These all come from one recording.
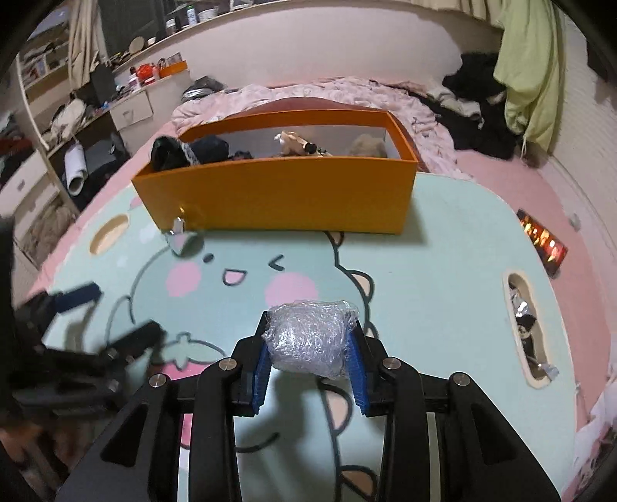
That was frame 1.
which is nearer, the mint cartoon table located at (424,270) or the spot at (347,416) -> The spot at (347,416).
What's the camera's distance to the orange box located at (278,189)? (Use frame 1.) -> 15.9 centimetres.
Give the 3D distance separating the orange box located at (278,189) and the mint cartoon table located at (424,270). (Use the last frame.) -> 12.1 centimetres.
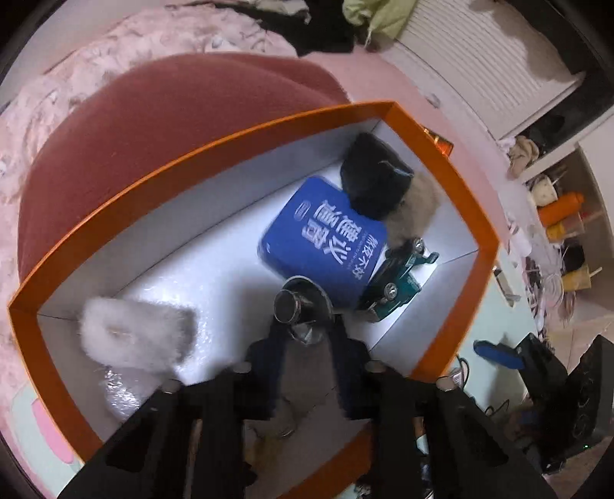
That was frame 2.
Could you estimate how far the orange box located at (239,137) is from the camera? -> 8.2 centimetres.
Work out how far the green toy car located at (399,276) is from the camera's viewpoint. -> 13.1 centimetres.
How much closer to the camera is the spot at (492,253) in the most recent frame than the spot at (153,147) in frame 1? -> 5.9 centimetres.
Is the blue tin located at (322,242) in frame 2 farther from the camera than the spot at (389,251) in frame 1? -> No.
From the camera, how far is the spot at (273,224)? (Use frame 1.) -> 19.1 centimetres.
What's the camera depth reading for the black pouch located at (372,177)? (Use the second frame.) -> 11.8 centimetres.
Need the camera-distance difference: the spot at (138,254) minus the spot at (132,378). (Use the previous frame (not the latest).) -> 7.8 centimetres.
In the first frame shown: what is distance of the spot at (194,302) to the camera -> 15.7 centimetres.
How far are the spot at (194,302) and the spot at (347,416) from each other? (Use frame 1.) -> 12.6 centimetres.
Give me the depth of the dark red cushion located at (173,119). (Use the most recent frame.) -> 10.3 centimetres.
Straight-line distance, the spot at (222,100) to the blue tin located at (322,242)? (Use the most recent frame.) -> 10.9 centimetres.
